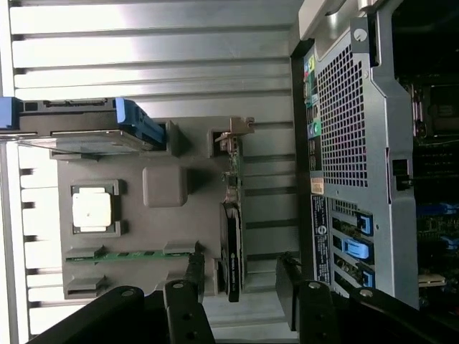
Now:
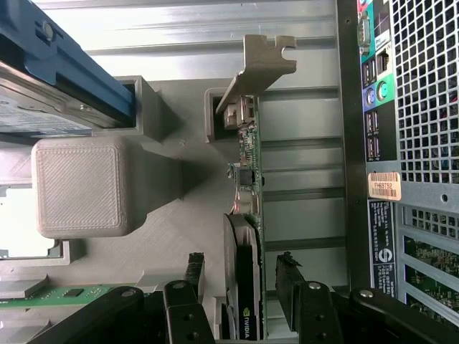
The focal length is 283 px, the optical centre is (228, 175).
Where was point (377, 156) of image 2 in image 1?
[314, 167]
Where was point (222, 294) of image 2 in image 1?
[218, 256]
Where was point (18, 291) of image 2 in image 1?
[89, 252]
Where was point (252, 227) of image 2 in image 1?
[236, 209]
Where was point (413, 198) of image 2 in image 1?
[327, 193]
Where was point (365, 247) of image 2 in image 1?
[310, 225]
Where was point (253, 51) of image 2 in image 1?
[234, 124]
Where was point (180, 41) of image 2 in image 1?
[190, 90]
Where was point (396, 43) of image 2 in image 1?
[320, 103]
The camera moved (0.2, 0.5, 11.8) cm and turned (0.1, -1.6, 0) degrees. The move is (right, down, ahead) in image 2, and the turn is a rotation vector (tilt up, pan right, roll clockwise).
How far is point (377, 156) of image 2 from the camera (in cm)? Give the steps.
Match in image 1: (314, 167)
Lens distortion: small
Without the rotation = (314, 167) rotated by (-0.1, 1.6, 0) degrees = (323, 167)
Shift in x = 323 - 377 = -54 px
Pixels from centre = 323 - 228 = 95 px
Depth = (focal length * move right - pixels from centre * move ahead) / shift = (283 * 0.2 - 95 * 11.8) / (-54) = (56.6 - 1121) / (-54) = -1064.4 / (-54) = 19.7 cm
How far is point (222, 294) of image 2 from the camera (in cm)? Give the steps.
Match in image 1: (218, 256)
Lens distortion: small
Without the rotation = (218, 256) rotated by (-0.1, 1.6, 0) degrees = (226, 256)
Shift in y = 256 - 294 = -38 px
Pixels from centre = 256 - 175 = 81 px
Depth = (focal length * move down - pixels from centre * move ahead) / shift = (283 * 0.5 - 81 * 11.8) / (-38) = (141.5 - 955.8) / (-38) = -814.3 / (-38) = 21.4 cm
